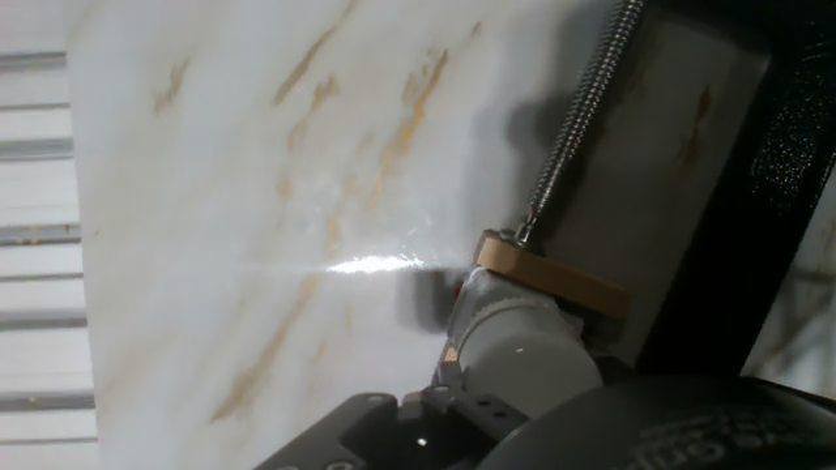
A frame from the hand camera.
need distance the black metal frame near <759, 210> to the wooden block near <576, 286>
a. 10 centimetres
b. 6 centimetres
a
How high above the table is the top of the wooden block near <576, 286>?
3 centimetres
